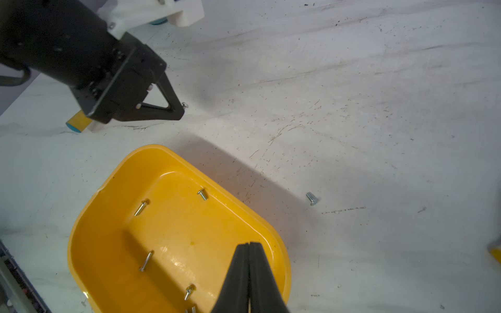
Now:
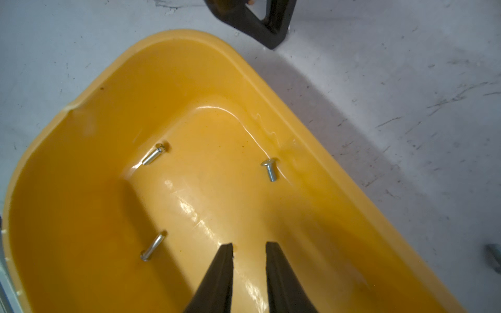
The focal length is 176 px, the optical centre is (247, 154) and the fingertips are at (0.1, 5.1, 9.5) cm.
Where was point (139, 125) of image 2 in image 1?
[131, 192]
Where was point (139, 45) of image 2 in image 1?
[128, 155]
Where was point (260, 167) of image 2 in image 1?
[197, 195]
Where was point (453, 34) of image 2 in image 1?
[270, 109]
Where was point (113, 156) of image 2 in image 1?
[117, 214]
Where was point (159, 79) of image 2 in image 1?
[139, 166]
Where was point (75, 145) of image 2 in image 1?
[99, 210]
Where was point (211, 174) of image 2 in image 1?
[174, 208]
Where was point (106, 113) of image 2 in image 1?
[114, 189]
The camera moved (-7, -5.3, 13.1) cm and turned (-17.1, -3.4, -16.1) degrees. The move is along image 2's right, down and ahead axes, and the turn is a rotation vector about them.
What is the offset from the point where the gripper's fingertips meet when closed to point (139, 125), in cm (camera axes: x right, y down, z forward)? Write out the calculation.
Match in image 1: (131, 192)
Lens distortion: small, but non-square pixels can throw off triangulation
Depth by eye ≈ 14.7 cm
Right of the camera ≈ -9.0 cm
Down from the camera ≈ -2.2 cm
From the fingertips = (right, down, depth) − fingertips = (-9.0, -2.2, 14.7) − (0.1, 5.1, 9.5) = (-9.1, -7.3, 5.2) cm
Would the fingertips close on that exact spot? no
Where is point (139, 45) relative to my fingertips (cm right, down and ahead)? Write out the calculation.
Match in image 1: (128, 155)
Lens distortion: small, but non-square pixels can throw off triangulation
Depth by eye ≈ 10.7 cm
Right of the camera ≈ -6.6 cm
Down from the camera ≈ -6.2 cm
From the fingertips = (right, down, depth) − fingertips = (-6.6, -6.2, 10.7) − (0.1, 5.1, 9.5) = (-6.7, -11.3, 1.2) cm
Would the fingertips close on that exact spot? no
